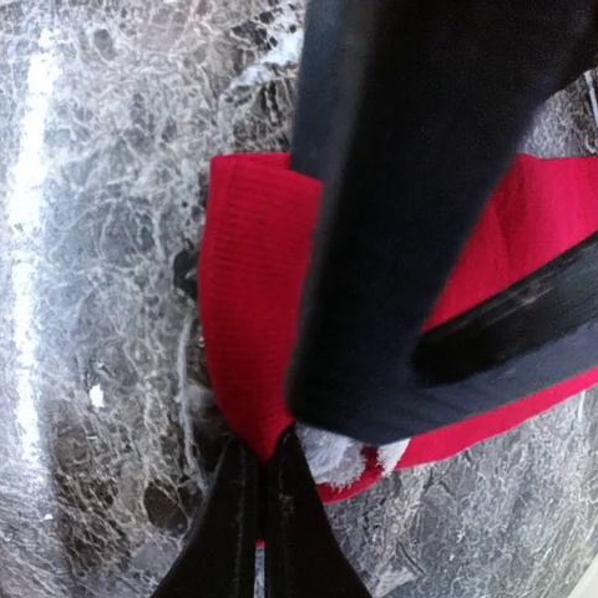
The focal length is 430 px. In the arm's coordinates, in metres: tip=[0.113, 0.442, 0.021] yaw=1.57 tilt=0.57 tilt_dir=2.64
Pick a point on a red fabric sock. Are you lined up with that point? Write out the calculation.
Red fabric sock: pixel (550, 204)
Spot straight below the gripper: (243, 427)
Gap right in the image ≈ 0.090 m
Gap up in the image ≈ 0.055 m
Image right, in the arm's axes = (cos(yaw), sin(yaw)) = (cos(1.57), sin(1.57)) = (0.001, 1.000)
Image up, in the arm's axes = (-sin(yaw), cos(yaw)) = (-1.000, 0.001)
Move = gap right × image right + gap up × image up = 0.090 × (0.001, 1.000) + 0.055 × (-1.000, 0.001) = (-0.055, 0.090) m
Target = tip + move = (0.113, 0.442) + (-0.055, 0.090) = (0.058, 0.532) m
Length of the move = √((-0.055)² + 0.090²) = 0.105 m
Lined up (within 0.02 m)? 0.105 ≥ 0.02, so no
